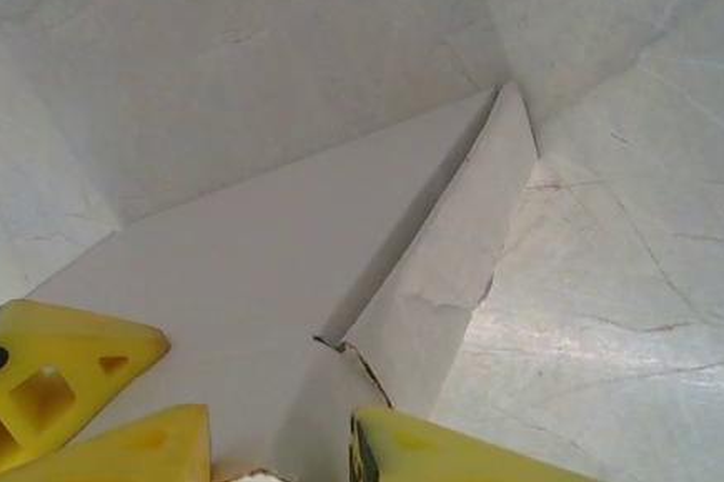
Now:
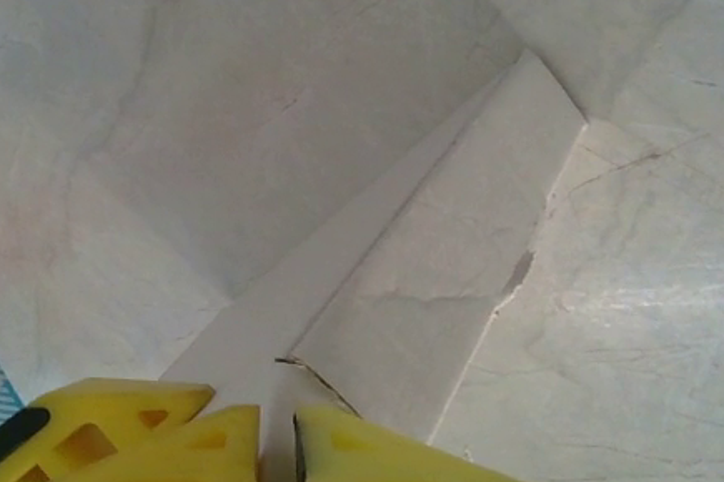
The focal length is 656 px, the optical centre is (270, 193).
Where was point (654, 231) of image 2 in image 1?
[533, 250]
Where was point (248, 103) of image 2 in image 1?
[199, 25]
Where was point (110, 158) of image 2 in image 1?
[24, 33]
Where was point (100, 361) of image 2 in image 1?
out of view
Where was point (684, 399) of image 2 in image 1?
[504, 396]
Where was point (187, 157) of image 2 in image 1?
[113, 57]
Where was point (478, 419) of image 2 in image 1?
hidden
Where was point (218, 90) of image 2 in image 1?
[172, 2]
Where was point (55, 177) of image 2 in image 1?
out of view
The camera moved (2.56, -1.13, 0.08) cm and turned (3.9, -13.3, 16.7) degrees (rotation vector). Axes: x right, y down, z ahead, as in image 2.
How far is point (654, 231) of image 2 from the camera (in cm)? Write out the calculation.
Same point in image 1: (533, 250)
Lens distortion: small
Without the rotation = (533, 250) rotated by (-3.9, 13.3, -16.7) degrees = (745, 192)
Parallax in x = 745 - 654 = 91 px
Pixels from centre = 745 - 270 = 475 px
Depth = (focal length * move right - pixels from centre * move ahead) / parallax = (656 * 2.56 - 475 * 0.08) / 91 = (1679.36 - 38) / 91 = 1641.36 / 91 = 18.0 cm
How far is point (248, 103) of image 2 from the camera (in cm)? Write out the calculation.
Same point in image 1: (199, 25)
Lens distortion: small
Without the rotation = (199, 25) rotated by (-3.9, 13.3, -16.7) degrees = (312, 77)
Parallax in x = 312 - 248 = 64 px
Pixels from centre = 312 - 270 = 42 px
Depth = (focal length * move right - pixels from centre * move ahead) / parallax = (656 * 2.56 - 42 * 0.08) / 64 = (1679.36 - 3.36) / 64 = 1676 / 64 = 26.2 cm
